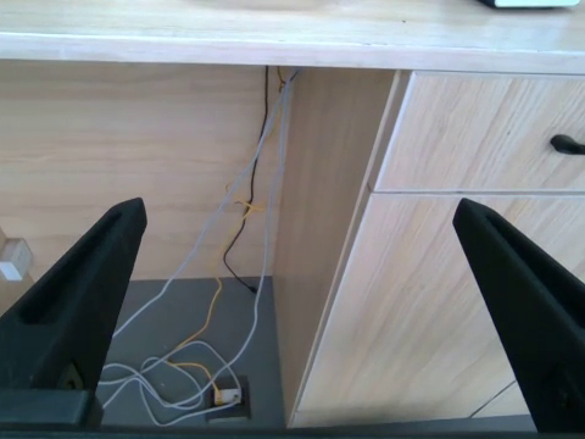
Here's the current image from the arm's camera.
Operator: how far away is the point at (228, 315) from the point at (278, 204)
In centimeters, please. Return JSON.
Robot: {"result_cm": 37.0}
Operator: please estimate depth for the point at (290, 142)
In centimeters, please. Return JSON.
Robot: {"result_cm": 84.0}
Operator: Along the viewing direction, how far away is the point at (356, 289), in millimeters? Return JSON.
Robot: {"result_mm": 548}
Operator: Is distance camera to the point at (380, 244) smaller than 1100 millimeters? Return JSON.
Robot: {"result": true}
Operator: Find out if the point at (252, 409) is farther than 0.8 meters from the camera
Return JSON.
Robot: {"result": true}
